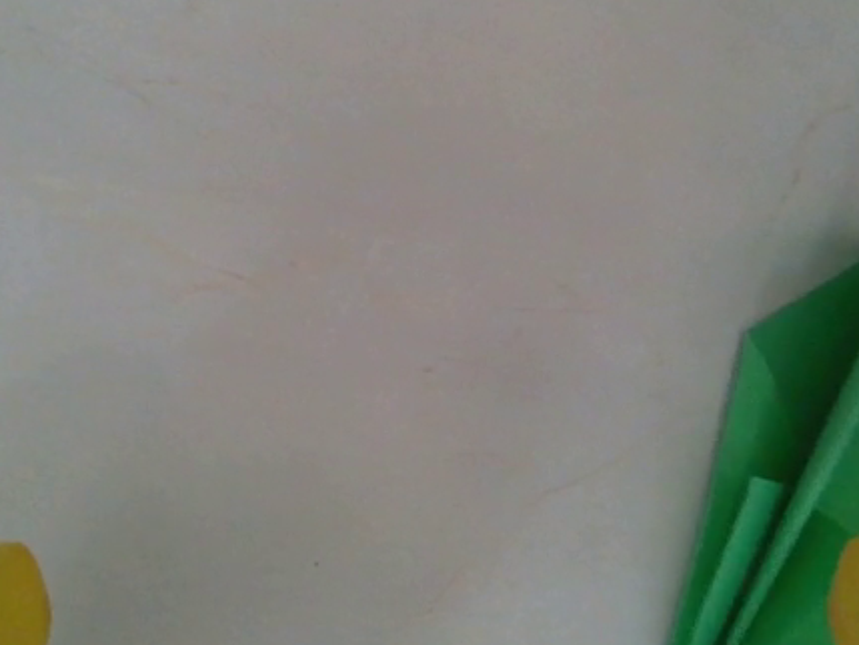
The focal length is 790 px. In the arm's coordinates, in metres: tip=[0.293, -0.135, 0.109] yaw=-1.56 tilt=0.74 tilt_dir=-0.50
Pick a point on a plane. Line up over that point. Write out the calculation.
Plane: at (823, 493)
Spot straight below the gripper: (267, 511)
Offset right in the picture: about 0.162 m
Offset up in the picture: about -0.002 m
Picture right, in the arm's axes = (cos(yaw), sin(yaw)) = (cos(-1.56), sin(-1.56)) = (0.011, -1.000)
Picture up, in the arm's axes = (-sin(yaw), cos(yaw)) = (1.000, 0.011)
Move = offset right * picture right + offset up * picture up = 0.162 * (0.011, -1.000) + (-0.002) * (1.000, 0.011) = (0.000, -0.162) m
Target = tip + move = (0.293, -0.135) + (0.000, -0.162) = (0.293, -0.297) m
Distance to move = sqrt(0.000^2 + (-0.162)^2) = 0.162 m
Already lined up (within 0.02 m)? 0.162 >= 0.02, so no
